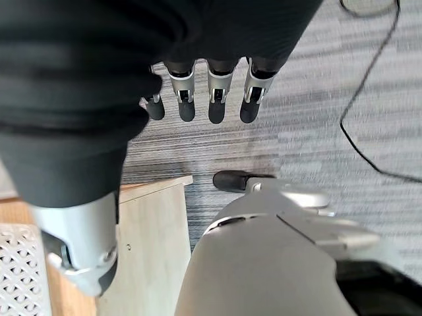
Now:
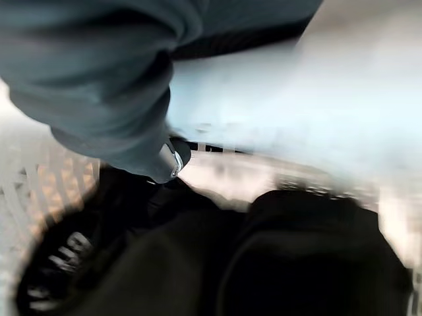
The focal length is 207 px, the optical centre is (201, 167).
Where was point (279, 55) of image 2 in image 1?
out of view
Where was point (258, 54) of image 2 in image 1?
out of view
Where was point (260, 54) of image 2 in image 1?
out of view
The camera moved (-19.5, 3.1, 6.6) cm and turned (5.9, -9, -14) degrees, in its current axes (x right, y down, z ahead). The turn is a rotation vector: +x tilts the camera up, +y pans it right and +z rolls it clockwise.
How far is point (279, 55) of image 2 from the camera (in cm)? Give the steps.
Same point in image 1: out of view, so can't triangulate
Estimated depth ≈ 6.8 cm
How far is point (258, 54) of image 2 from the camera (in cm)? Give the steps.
Same point in image 1: out of view, so can't triangulate
Estimated depth ≈ 7.0 cm
